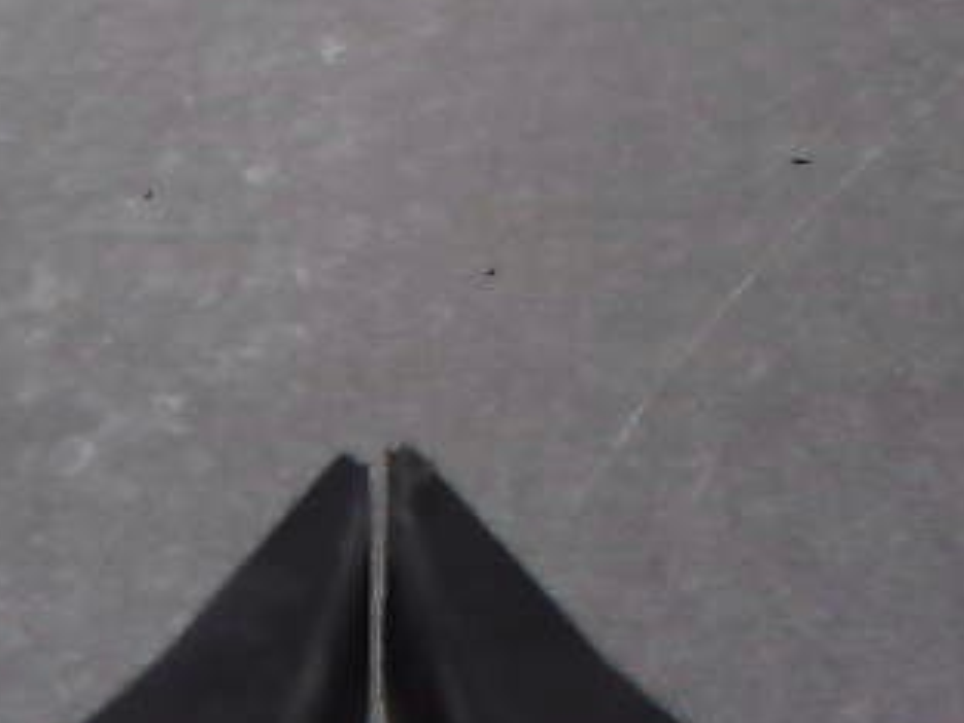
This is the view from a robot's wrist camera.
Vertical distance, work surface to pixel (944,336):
0.0 in
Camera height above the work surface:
10.9 in
